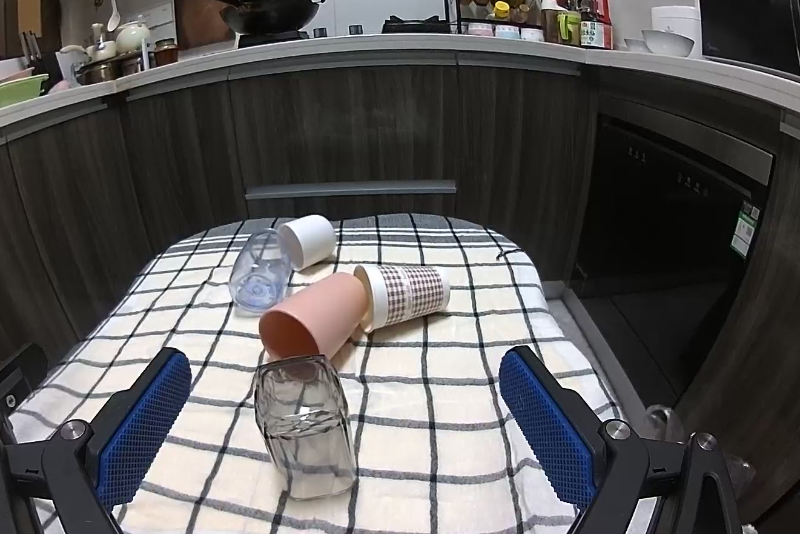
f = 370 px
<question>To reach where the pink cup @ x=317, y=320 sits, must the cloth @ x=452, y=517 move closer to the camera or farther from the camera?
Options: closer | farther</question>
<answer>farther</answer>
<question>Getting the cloth @ x=452, y=517 to the pink cup @ x=317, y=320 means moving it which way on screen, right or left?
Options: right | left</question>
<answer>left</answer>
<question>For the paper cup @ x=401, y=293 to reach the cloth @ x=452, y=517, which depth direction relative to the camera is needed: farther or closer?
Options: closer | farther</question>
<answer>closer</answer>
<question>width of the paper cup @ x=401, y=293 less than 9.9 cm?
Options: Yes | No</question>
<answer>Yes</answer>
<question>In the camera image, is the cloth @ x=452, y=517 up or down from the pink cup @ x=317, y=320?
Options: up | down</question>
<answer>down</answer>
<question>On the screen, to get to the cloth @ x=452, y=517, which vertical direction does the paper cup @ x=401, y=293 need to take?
Options: down | up</question>
<answer>down</answer>
